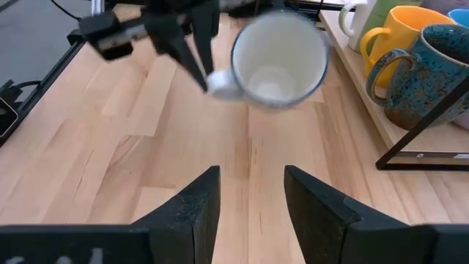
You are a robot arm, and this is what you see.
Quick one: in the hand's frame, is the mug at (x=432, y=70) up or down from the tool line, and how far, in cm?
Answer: Up: 2.9 cm
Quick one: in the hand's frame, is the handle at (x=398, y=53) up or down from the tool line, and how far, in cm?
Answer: Up: 4.6 cm
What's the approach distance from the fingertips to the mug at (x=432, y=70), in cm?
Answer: 17.0 cm
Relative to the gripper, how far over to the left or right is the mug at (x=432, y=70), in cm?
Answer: Right: 20.9 cm
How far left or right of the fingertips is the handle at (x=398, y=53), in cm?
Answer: Right: 17.4 cm
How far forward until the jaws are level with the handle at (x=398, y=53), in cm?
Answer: 18.2 cm
